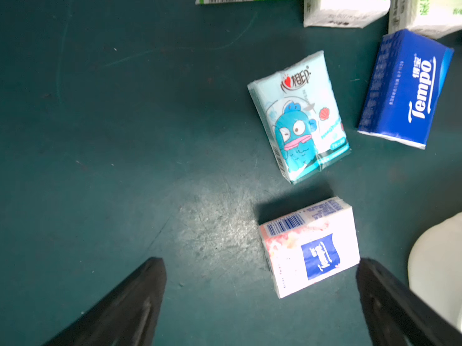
Q1. If someone named the wrong side of the dark blue Tempo packet located at x=406, y=88 for the pink packet located at x=308, y=247 from the camera's view, which side would the error say: right or left?
A1. right

Q2. Hauling the dark blue Tempo packet located at x=406, y=88 over to the pink packet located at x=308, y=247, which side of the dark blue Tempo packet located at x=406, y=88 is the leading side, right or left?
A2. left

